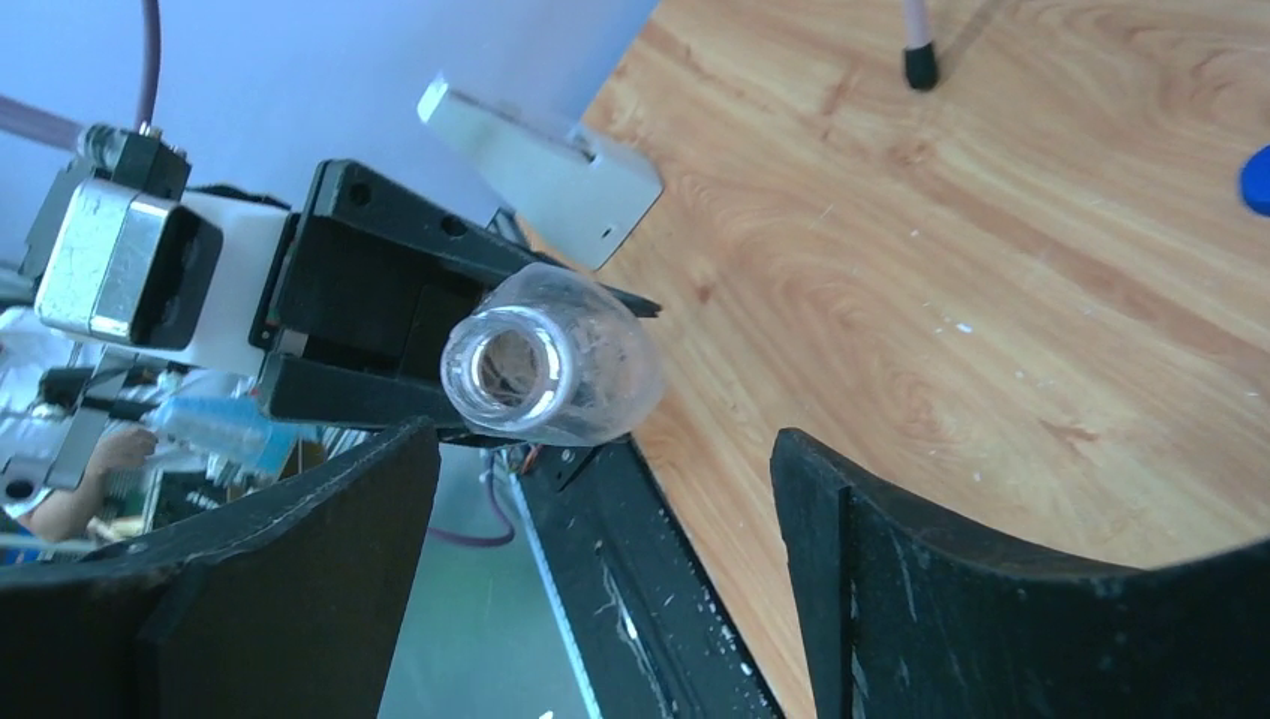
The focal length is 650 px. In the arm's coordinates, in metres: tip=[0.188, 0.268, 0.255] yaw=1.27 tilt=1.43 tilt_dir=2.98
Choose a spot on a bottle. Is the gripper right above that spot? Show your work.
Bottle: at (548, 358)
Where the gripper would land: (974, 569)
Offset right in the picture ≈ -0.008 m
Offset up in the picture ≈ 0.019 m
Picture right, in the arm's axes = (cos(yaw), sin(yaw)) = (cos(1.27), sin(1.27)) = (0.296, 0.955)
Picture up, in the arm's axes = (-sin(yaw), cos(yaw)) = (-0.955, 0.296)
Move = offset right · picture right + offset up · picture up = -0.008 · (0.296, 0.955) + 0.019 · (-0.955, 0.296) = (-0.021, -0.002) m
Target = tip + move = (0.188, 0.268) + (-0.021, -0.002) = (0.167, 0.266) m
Length of the move = √((-0.021)² + (-0.002)²) = 0.021 m
Lined up (within 0.02 m)? 0.021 ≥ 0.02, so no
